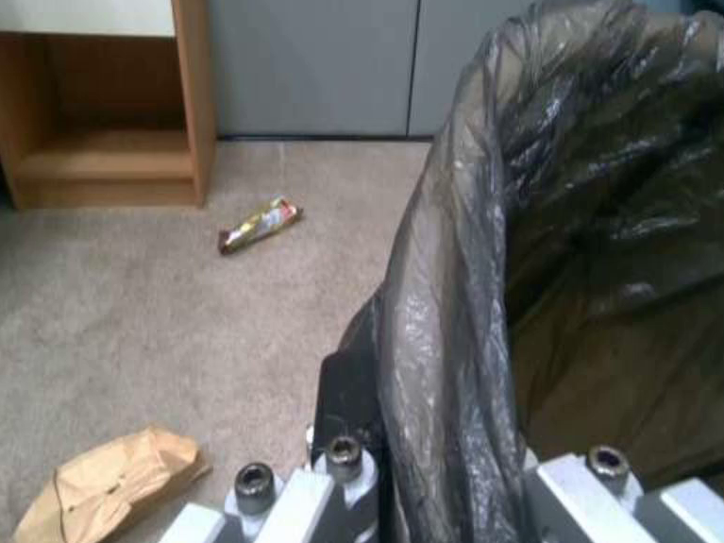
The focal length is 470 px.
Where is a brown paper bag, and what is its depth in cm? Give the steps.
Pixel: (97, 493)
Edges: (71, 460), (115, 530)
Span in the image = √((115 - 71)² + (530 - 460)²) = 83 px
True span ≈ 8.7 cm
Distance = focal length × true span / span in the image = 470 × 8.7 / 83 = 49.3 cm
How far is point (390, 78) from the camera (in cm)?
122.6
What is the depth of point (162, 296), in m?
0.801
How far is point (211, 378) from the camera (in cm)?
69.5
